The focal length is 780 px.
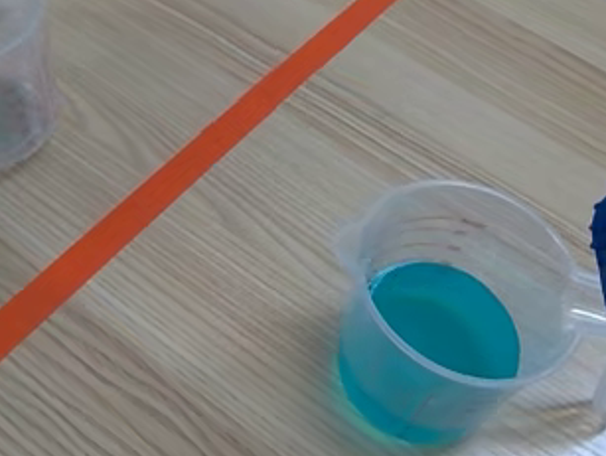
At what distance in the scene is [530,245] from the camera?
1.067 ft

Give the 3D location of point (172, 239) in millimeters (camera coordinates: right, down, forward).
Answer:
(-65, 6, 395)

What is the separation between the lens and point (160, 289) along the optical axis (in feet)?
1.25

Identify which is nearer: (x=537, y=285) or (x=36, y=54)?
(x=537, y=285)

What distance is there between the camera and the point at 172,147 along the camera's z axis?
0.43 m

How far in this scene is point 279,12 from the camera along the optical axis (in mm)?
493

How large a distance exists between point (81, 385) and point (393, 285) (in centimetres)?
14.6

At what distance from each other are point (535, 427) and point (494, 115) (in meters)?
0.19

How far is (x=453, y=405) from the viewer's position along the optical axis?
0.956 ft

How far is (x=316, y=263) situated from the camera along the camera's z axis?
0.40 metres

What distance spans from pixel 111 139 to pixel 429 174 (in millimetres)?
176

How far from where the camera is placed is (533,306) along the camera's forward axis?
1.087 feet

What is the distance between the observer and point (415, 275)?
35.5 centimetres

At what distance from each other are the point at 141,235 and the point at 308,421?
0.412ft

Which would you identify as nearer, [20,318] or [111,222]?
[20,318]

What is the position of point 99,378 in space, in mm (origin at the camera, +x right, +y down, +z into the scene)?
(-90, 67, 353)

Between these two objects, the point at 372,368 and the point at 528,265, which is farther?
the point at 528,265

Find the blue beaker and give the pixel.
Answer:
(443, 336)
